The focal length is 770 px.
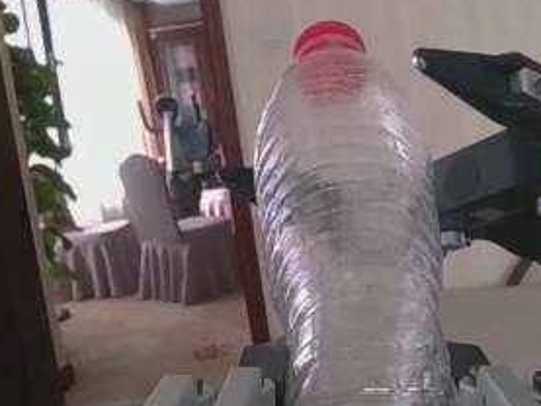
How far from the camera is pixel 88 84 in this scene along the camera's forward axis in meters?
3.798

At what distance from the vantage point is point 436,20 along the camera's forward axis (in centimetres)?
240.8

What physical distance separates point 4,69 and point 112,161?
1.310m

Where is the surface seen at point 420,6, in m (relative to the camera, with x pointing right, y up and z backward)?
(0.480, 0.626, -2.408)

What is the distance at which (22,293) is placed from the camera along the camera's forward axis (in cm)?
271.8

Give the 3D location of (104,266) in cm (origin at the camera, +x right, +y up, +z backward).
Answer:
(-83.1, -31.7, -395.5)

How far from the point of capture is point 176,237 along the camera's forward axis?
3849 millimetres

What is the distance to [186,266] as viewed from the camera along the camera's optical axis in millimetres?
3851

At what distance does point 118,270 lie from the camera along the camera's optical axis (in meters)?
3.985

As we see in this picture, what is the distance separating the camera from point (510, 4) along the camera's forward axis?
2368mm

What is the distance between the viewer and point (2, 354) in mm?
2634
